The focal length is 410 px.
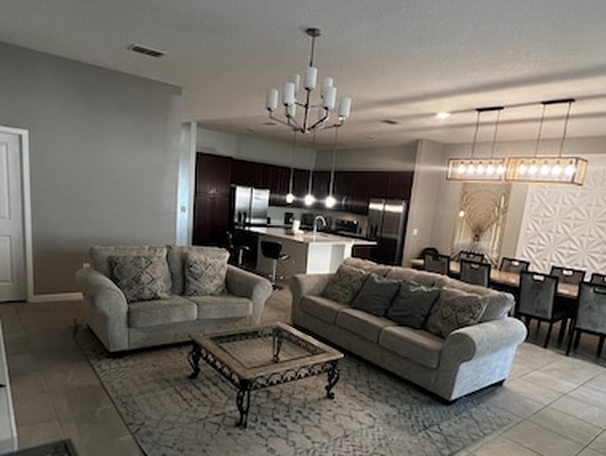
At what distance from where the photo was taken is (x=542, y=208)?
6.66 meters

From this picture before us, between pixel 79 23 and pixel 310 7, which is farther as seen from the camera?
pixel 79 23

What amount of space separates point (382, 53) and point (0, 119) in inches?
156

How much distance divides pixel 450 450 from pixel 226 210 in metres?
7.45

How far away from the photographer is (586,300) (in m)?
4.43

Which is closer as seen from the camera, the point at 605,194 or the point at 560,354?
the point at 560,354

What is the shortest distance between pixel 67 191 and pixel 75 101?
3.33 ft

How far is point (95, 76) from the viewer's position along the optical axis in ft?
16.6

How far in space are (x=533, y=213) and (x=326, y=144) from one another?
465 centimetres

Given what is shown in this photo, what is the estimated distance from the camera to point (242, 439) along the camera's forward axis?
2.44 metres

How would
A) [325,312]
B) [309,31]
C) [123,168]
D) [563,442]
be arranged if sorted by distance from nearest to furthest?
[563,442]
[309,31]
[325,312]
[123,168]

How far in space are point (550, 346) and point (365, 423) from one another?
131 inches

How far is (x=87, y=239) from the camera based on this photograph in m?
5.14

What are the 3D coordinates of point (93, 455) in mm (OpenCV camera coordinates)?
(-1180, 1287, 2195)

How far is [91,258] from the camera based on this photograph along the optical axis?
405cm

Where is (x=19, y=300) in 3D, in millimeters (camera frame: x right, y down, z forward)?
(-3312, 872, 4804)

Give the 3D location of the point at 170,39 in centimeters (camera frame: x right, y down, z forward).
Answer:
(-115, -160, 386)

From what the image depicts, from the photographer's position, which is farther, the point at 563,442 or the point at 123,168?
the point at 123,168

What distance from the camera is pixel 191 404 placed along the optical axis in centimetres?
281

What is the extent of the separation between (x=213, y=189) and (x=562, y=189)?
6385 millimetres

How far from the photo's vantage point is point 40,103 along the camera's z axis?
477cm

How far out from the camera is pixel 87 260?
516cm

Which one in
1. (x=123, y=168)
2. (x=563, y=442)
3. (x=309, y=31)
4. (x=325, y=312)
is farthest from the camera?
(x=123, y=168)
